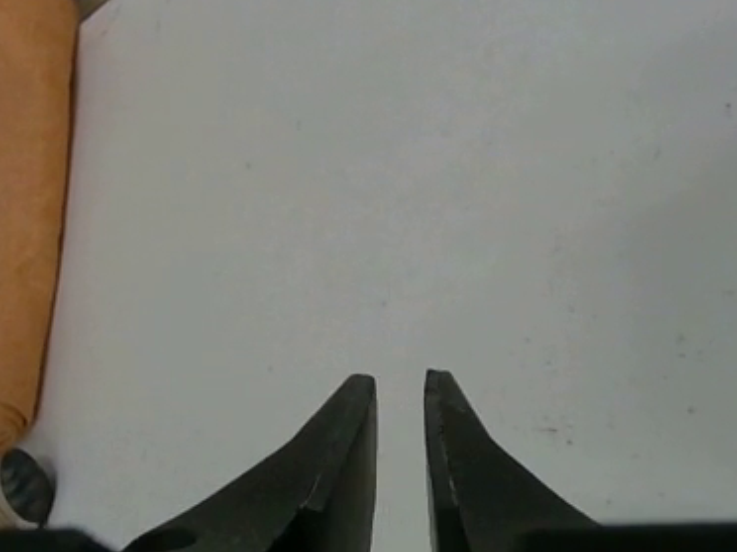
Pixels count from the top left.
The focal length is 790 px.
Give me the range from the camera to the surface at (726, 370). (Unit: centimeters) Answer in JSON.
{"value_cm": 23.1}
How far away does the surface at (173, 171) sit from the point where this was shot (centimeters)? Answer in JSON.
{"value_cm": 51.2}
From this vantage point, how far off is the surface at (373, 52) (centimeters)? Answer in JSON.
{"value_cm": 38.7}
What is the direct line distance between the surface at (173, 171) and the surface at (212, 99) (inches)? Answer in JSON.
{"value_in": 2.1}
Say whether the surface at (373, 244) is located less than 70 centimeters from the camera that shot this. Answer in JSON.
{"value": true}
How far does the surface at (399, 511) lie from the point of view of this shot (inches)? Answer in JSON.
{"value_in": 12.3}
